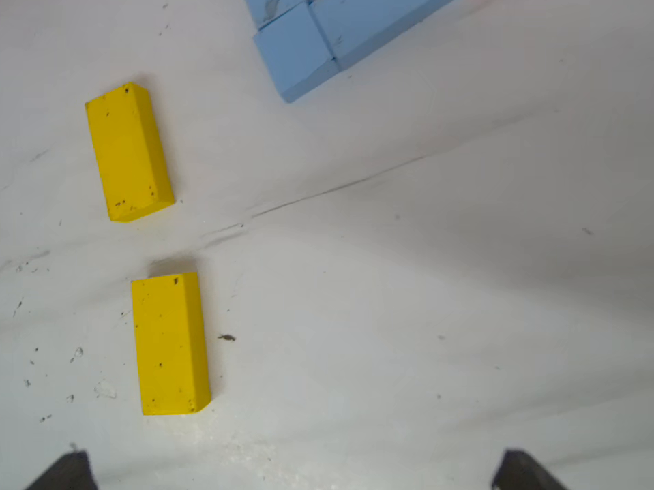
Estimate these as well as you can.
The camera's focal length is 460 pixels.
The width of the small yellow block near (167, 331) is 3.3 centimeters.
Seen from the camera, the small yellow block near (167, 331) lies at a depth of 21.6 centimeters.
